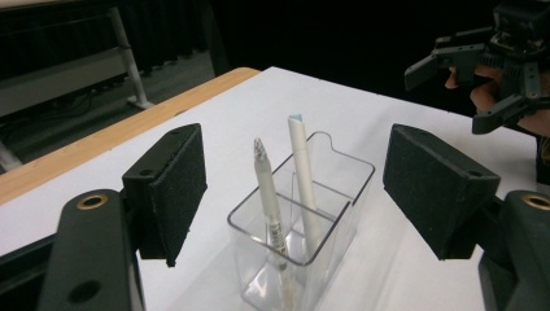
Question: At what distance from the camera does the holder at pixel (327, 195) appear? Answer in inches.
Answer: It's 9.1 inches away.

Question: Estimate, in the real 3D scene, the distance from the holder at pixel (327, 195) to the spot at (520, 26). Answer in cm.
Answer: roughly 23.1 centimeters

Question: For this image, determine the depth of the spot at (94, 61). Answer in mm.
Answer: I'd estimate 1556 millimeters.

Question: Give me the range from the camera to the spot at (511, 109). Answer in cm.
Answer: Its depth is about 23.7 centimeters.

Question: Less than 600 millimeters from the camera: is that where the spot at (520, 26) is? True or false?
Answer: True.

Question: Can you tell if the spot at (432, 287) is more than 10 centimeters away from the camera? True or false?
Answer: True.

